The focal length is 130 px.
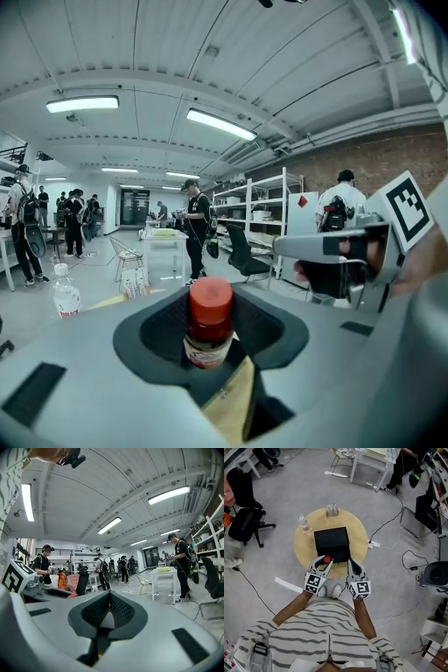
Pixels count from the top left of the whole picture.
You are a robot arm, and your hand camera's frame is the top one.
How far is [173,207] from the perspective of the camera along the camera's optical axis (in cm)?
519.8

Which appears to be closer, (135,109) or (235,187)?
(135,109)

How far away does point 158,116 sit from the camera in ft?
6.029

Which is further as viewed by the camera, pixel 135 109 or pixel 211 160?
pixel 211 160

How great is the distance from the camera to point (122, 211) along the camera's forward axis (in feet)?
14.786

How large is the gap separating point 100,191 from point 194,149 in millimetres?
4104

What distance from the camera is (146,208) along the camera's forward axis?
4872mm

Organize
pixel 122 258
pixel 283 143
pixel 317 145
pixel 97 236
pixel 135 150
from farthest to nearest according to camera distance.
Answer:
1. pixel 97 236
2. pixel 135 150
3. pixel 283 143
4. pixel 317 145
5. pixel 122 258

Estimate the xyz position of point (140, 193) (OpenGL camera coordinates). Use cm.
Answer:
(-340.9, 125.2, -469.6)

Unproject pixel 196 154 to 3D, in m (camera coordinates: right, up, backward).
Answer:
(-0.708, 1.864, -3.208)

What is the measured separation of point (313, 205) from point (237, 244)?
1.283 meters

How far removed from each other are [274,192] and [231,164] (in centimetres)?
143.5

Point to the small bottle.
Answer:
[209, 325]

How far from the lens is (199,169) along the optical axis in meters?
4.721

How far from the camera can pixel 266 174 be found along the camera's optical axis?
3313mm

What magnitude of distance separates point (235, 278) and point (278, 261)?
0.904m

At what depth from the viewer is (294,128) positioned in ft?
7.116

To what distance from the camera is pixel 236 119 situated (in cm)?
204.7
